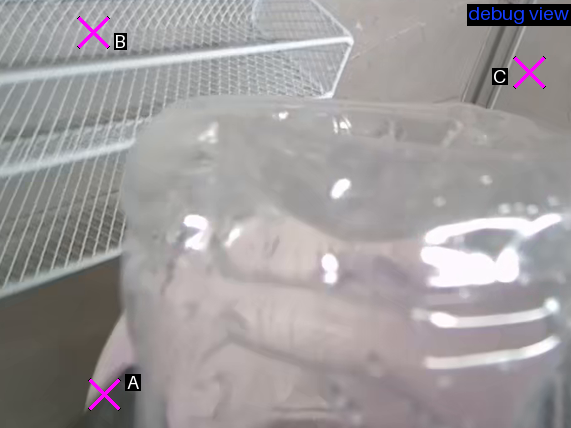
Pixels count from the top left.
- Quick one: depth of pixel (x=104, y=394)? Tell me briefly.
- Roughly 96 mm from the viewpoint.
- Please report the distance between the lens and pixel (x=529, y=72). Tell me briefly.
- 716 mm from the camera.
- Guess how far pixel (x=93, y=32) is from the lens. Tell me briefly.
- 362 mm or so.
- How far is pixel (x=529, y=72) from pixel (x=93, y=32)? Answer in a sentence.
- It comes to 583 mm.
